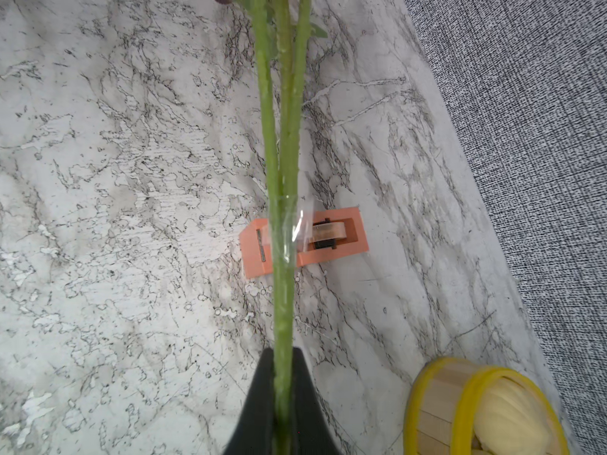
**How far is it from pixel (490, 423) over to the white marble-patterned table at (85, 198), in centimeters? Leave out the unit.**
44.3

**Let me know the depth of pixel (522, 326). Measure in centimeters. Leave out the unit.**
43.8

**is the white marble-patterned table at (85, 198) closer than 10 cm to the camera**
nope

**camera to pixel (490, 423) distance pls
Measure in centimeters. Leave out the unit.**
28.5

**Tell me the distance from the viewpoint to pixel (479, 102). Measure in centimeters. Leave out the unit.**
47.4

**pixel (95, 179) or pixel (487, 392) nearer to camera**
pixel (95, 179)

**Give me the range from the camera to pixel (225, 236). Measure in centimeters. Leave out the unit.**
25.5

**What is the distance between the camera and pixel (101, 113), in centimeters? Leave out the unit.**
22.7

